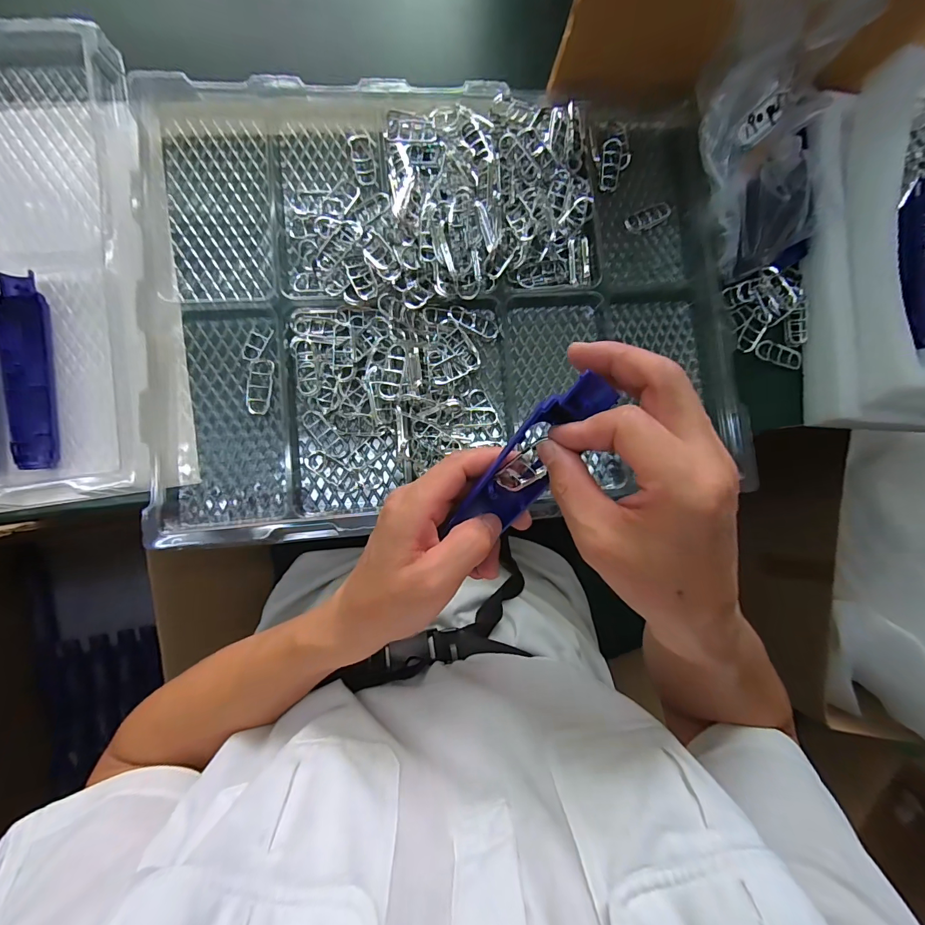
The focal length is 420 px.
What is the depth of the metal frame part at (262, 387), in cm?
38.3
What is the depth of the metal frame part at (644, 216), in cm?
45.0
